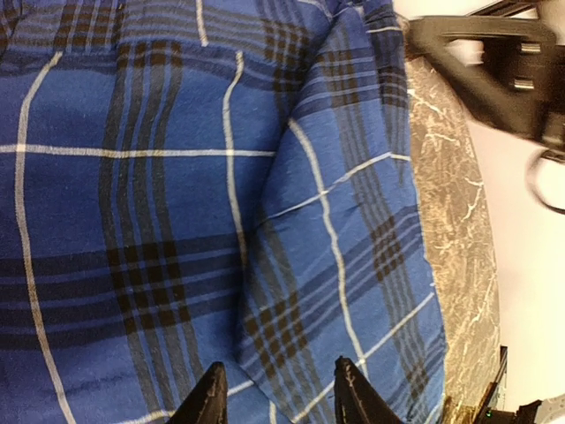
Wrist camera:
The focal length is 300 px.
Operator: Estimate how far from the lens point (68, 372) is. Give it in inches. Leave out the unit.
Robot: 3.6
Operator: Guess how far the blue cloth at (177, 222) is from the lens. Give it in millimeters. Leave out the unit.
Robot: 137
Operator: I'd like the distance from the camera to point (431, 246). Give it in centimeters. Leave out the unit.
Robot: 29.5
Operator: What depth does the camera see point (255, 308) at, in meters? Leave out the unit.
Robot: 0.142
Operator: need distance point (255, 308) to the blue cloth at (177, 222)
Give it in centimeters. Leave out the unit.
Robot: 5.6
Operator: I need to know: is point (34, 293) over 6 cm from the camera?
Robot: yep
